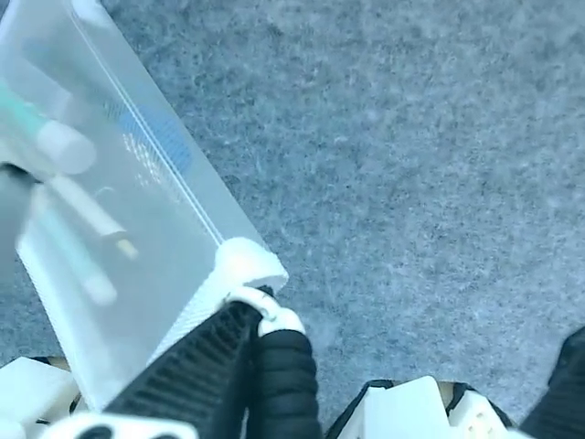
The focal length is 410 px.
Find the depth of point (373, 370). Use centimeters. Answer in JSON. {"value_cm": 24.5}
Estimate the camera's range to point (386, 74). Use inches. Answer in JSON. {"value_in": 8.5}
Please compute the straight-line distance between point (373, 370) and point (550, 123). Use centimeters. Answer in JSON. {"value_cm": 16.6}
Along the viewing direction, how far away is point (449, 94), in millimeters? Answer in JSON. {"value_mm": 214}
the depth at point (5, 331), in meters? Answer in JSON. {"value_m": 0.278}
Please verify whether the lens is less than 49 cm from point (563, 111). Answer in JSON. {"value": true}
